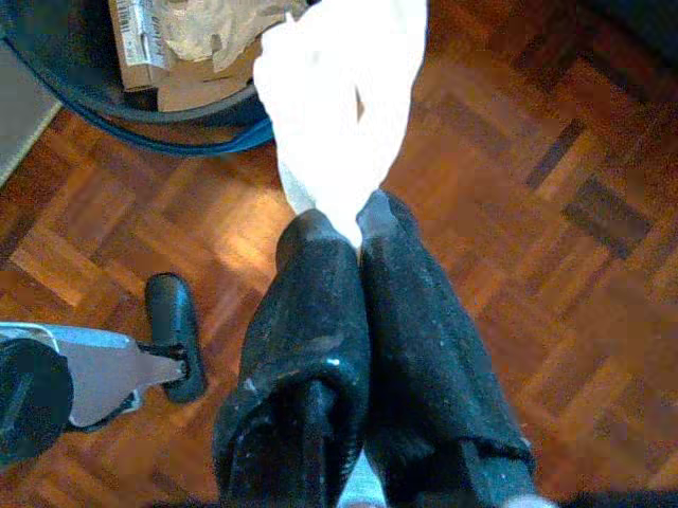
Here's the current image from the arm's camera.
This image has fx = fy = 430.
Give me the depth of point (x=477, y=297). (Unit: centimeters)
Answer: Roughly 65.1 cm.
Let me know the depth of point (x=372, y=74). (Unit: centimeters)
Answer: Estimated at 9.1 cm.
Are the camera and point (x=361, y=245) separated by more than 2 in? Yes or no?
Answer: Yes
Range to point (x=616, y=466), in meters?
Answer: It's 0.658 m away.
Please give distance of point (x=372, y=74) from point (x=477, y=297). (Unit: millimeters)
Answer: My estimate is 607 mm.
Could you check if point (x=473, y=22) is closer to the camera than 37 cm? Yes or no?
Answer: No
